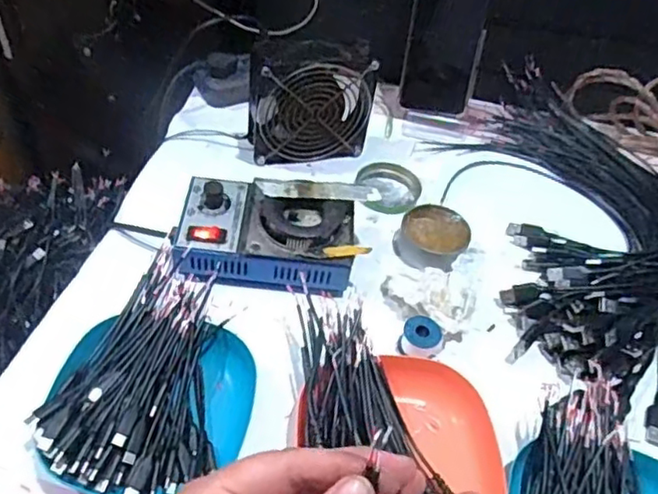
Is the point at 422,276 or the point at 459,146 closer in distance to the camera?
the point at 422,276

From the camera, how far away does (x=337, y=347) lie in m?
0.456

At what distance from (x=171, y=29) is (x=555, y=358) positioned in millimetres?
558

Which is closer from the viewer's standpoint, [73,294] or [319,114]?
[73,294]

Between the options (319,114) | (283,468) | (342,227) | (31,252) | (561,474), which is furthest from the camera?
(31,252)

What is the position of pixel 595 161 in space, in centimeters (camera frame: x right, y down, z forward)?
(28.6, -9.2, 68.8)

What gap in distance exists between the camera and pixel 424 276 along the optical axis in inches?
21.10

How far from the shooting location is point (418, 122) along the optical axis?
715 millimetres

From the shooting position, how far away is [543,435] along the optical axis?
44.2 centimetres

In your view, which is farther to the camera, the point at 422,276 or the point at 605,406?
the point at 422,276

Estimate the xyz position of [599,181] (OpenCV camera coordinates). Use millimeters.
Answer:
(281, -68, 665)

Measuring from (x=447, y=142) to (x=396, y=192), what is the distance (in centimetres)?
11.1

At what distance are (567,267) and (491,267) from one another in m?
0.066

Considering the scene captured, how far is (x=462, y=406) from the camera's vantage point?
1.499 feet

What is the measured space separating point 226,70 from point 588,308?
0.438 metres

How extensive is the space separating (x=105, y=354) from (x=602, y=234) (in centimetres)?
46.9

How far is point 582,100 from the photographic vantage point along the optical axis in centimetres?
74.2

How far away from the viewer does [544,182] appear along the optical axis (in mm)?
664

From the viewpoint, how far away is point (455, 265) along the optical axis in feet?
1.790

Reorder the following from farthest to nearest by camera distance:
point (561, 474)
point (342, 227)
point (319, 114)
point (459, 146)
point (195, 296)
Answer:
point (459, 146), point (319, 114), point (342, 227), point (195, 296), point (561, 474)

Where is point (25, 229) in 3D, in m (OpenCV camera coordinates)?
(-0.397, -0.023, 0.798)

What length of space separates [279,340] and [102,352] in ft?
0.459

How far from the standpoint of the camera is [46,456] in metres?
0.390
